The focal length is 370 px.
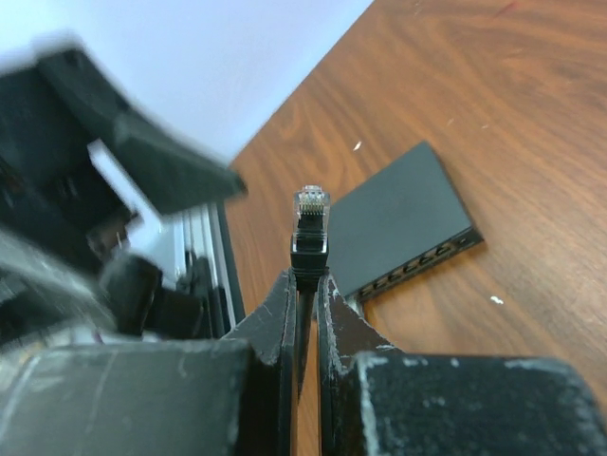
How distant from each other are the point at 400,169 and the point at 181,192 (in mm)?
204

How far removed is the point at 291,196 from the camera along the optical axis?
46.7cm

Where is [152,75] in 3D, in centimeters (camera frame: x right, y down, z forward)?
(-23.4, -23.3, 54.6)

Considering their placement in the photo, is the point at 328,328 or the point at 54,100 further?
the point at 54,100

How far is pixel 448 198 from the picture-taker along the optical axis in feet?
0.91

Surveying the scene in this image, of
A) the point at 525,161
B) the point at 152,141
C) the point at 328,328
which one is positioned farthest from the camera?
the point at 525,161

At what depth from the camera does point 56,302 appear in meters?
0.12

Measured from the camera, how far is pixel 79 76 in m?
0.18

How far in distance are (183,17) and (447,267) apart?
48.2cm

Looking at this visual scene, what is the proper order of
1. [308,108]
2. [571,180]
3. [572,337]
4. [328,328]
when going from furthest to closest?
1. [308,108]
2. [571,180]
3. [572,337]
4. [328,328]

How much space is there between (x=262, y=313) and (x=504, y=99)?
305 millimetres

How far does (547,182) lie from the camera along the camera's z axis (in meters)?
0.26

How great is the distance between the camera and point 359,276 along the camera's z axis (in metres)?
0.30

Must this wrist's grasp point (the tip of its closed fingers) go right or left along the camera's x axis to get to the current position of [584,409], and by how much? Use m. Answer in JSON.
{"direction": "right", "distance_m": 0.025}

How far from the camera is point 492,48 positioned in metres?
0.34

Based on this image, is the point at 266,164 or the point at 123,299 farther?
the point at 266,164

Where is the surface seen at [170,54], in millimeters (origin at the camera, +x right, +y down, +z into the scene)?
(-203, -258, 534)

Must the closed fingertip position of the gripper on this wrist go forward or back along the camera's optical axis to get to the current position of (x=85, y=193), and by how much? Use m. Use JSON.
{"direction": "forward", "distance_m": 0.047}

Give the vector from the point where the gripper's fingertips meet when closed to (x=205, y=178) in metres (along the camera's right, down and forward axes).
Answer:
(-0.046, -0.043, 0.017)

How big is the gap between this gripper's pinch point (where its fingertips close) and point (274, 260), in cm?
29.0

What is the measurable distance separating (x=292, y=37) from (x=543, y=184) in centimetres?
44.0

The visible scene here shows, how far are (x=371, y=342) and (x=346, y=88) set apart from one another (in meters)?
0.46

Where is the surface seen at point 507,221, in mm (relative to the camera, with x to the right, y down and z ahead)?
(141, -9, 266)

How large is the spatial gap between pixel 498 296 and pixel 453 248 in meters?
0.05

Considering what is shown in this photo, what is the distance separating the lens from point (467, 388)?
1.26 inches

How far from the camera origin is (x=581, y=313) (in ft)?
0.70

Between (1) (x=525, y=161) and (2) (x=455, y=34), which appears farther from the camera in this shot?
(2) (x=455, y=34)
